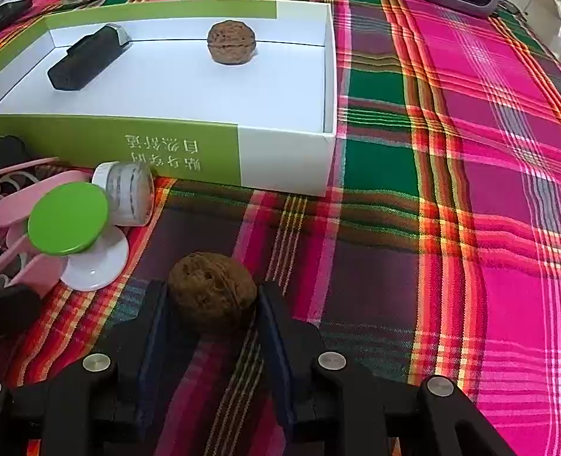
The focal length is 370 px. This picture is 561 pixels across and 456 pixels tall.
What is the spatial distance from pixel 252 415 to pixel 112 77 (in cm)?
22.4

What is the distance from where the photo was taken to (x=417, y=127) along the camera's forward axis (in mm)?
192

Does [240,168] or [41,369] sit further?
[240,168]

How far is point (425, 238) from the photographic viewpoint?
15.0 cm

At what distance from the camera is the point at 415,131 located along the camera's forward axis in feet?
0.625

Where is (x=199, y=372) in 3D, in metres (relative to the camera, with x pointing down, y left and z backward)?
(0.049, 0.026, -0.115)

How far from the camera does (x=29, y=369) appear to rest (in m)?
0.106

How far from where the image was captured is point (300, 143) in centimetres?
13.5

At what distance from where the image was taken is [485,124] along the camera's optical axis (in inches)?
7.89

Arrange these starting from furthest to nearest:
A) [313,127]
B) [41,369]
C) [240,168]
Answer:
[313,127], [240,168], [41,369]

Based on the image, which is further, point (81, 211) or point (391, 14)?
point (391, 14)

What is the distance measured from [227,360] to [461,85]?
0.235 m

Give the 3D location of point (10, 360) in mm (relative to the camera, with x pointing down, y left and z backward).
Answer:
(55, 101, -106)

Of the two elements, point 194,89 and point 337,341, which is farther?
point 194,89

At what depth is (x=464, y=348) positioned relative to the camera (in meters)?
0.121

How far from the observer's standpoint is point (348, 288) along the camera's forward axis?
136 millimetres

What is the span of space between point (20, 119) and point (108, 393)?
14.4cm

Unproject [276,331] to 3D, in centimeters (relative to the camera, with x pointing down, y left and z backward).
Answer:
(2.8, 0.0, -9.6)

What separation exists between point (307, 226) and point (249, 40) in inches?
5.33

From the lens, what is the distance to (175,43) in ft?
0.791

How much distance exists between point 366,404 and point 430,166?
0.451 feet

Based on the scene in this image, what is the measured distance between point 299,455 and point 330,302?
56 mm

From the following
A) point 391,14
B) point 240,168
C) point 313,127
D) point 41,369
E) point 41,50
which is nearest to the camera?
point 41,369
